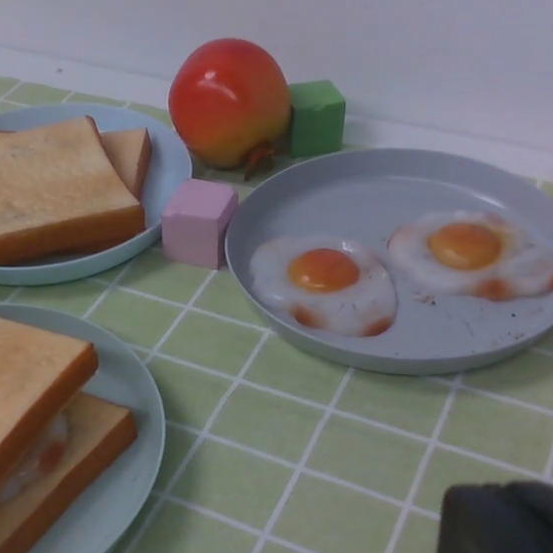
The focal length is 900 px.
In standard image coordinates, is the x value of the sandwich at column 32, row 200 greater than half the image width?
No
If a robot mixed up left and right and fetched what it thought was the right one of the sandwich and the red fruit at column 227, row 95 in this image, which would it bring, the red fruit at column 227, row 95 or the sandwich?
The sandwich
